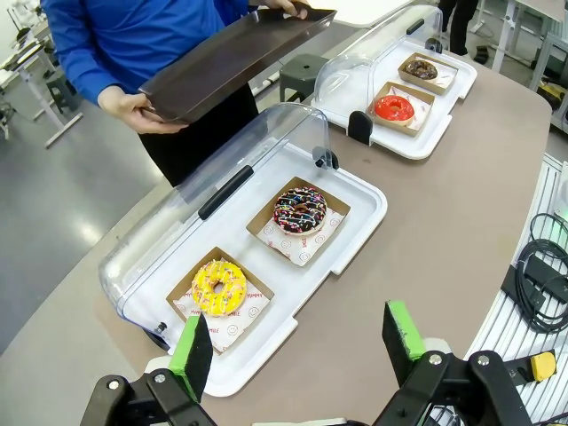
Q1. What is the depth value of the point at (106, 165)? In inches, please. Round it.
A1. It's about 84 in away.

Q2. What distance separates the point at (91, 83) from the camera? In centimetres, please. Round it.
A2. Looks like 53 cm.

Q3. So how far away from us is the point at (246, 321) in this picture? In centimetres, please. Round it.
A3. The point at (246, 321) sits about 50 cm away.

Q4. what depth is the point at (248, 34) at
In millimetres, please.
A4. Roughly 653 mm from the viewpoint.

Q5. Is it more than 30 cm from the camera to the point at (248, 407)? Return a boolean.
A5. true

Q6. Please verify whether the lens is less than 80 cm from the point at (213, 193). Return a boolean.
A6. true

